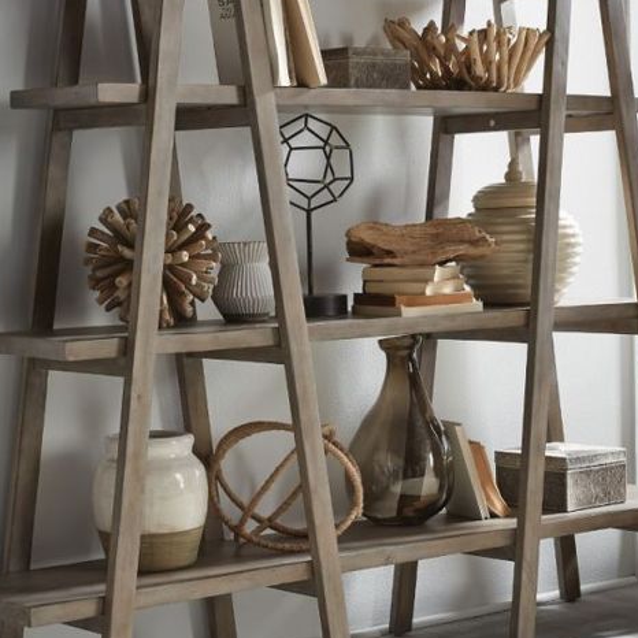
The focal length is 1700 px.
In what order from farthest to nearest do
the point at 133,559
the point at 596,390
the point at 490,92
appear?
the point at 596,390 → the point at 490,92 → the point at 133,559

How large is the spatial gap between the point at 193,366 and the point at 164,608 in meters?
0.46

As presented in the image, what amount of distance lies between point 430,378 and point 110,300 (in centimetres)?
91

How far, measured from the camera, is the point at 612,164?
3912 mm

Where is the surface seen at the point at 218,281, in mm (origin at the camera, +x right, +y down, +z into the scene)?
(-180, -67, 3043)

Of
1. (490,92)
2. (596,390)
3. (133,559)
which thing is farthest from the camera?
(596,390)

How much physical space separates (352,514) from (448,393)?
0.62m

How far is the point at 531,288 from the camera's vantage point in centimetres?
324

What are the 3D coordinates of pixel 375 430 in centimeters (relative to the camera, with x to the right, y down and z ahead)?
(11, 22, 329)

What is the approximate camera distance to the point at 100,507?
9.44 feet

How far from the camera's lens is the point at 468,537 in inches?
125

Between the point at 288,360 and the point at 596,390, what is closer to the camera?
the point at 288,360

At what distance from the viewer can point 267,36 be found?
2882 millimetres

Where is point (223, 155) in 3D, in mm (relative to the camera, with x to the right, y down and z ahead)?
(-183, -315, 3271)

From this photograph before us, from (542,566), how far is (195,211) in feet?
3.91

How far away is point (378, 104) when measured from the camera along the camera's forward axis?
3011 millimetres

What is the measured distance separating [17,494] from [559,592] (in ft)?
4.61

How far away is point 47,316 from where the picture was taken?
298 cm

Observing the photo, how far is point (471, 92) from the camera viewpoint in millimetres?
3166

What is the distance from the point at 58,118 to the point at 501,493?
3.93 feet

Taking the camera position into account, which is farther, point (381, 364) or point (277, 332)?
point (381, 364)

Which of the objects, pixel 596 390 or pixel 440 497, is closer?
pixel 440 497

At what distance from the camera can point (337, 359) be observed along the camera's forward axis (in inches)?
136
